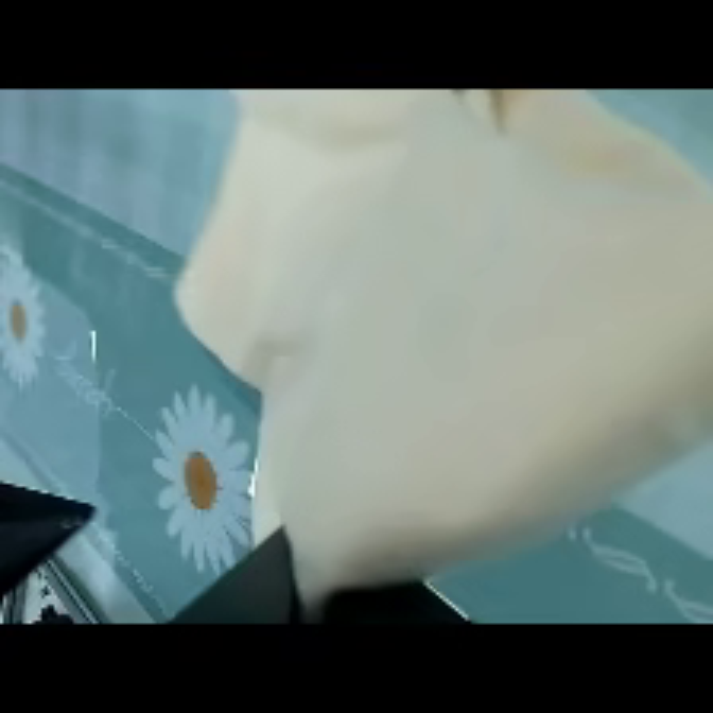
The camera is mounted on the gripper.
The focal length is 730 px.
(1) Who's farther from the camera here, the point at (87,214) or the point at (529,587)?
a) the point at (87,214)
b) the point at (529,587)
Solution: a
(2) what is distance between the point at (144,440) and the point at (157,284)
a) 198 millimetres
b) 123 millimetres
c) 318 millimetres
Solution: b
(3) Which of the point at (157,284) or the point at (65,170) is the shorter distance from the camera?
a) the point at (157,284)
b) the point at (65,170)
Solution: a
(4) distance from camera to the point at (33,399)?
a) 394 millimetres
b) 717 millimetres
c) 1304 millimetres
Solution: b
